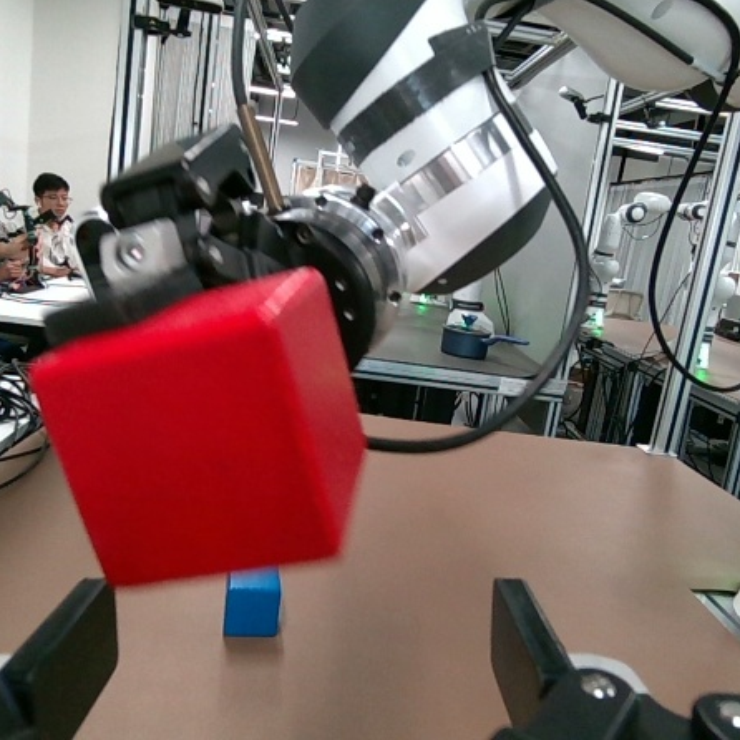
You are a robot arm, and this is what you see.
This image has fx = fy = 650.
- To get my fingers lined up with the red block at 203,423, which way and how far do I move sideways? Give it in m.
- left 0.03 m
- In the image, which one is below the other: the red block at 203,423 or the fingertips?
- the fingertips
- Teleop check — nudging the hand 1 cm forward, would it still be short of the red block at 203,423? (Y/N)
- Y
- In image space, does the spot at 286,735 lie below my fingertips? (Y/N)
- Y
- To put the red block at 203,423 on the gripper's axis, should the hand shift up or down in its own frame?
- up
